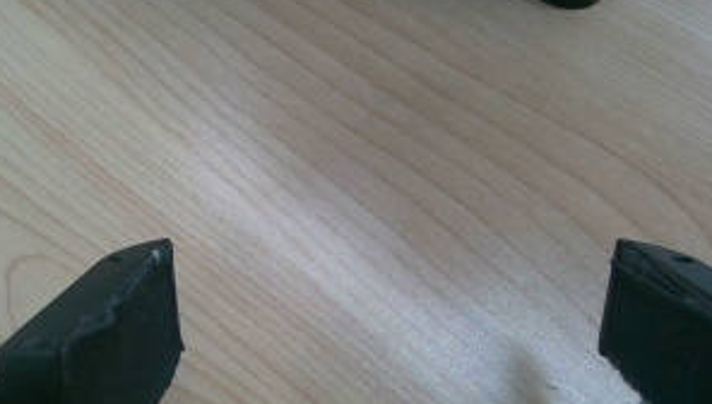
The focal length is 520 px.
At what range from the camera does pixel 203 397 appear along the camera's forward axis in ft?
0.40

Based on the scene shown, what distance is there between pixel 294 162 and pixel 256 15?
6.4cm

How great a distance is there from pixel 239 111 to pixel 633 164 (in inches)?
4.59

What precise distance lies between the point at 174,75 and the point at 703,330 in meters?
0.16

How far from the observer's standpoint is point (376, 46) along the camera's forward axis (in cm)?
17.5

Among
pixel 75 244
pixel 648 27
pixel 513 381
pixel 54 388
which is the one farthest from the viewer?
pixel 648 27

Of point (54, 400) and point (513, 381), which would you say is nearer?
point (54, 400)

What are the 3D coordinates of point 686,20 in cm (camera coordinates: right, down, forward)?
(10.8, -5.9, 17.6)

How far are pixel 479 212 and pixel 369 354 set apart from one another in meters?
0.05

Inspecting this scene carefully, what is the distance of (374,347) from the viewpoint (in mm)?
126

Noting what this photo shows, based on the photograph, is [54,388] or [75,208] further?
[75,208]

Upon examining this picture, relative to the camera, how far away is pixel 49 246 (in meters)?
0.14

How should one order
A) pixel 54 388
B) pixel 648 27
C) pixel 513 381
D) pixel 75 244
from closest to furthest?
1. pixel 54 388
2. pixel 513 381
3. pixel 75 244
4. pixel 648 27

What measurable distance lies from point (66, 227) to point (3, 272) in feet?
0.07

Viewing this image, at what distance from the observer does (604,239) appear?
13.8cm

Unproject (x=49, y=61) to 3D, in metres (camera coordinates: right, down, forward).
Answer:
(-0.104, -0.048, 0.178)

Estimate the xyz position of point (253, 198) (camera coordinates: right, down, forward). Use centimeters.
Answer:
(-2.9, -0.1, 14.8)

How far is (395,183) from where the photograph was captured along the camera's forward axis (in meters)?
0.15

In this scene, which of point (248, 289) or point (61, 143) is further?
point (61, 143)

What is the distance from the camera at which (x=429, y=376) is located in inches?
4.80

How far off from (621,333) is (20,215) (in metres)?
0.15

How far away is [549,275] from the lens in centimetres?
13.4

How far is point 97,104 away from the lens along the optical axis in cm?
16.7
